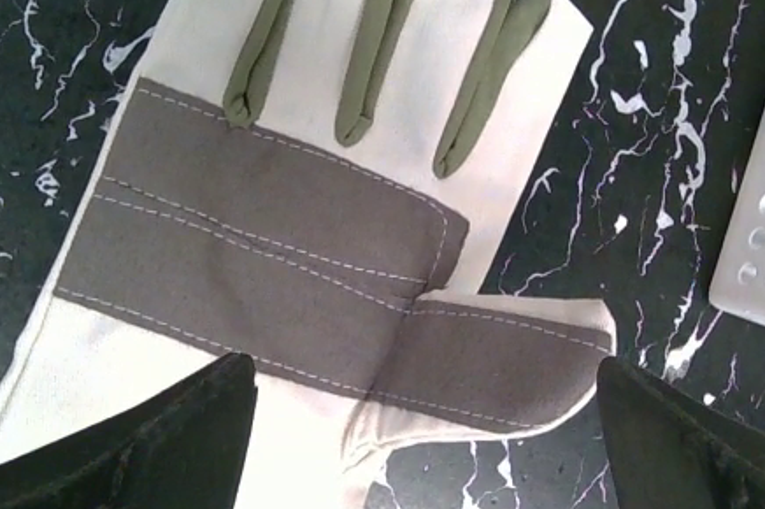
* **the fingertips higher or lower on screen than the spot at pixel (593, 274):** lower
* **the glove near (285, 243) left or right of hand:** left
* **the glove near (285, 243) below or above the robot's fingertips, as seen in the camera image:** above
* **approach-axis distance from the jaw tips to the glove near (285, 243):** 7.2 cm
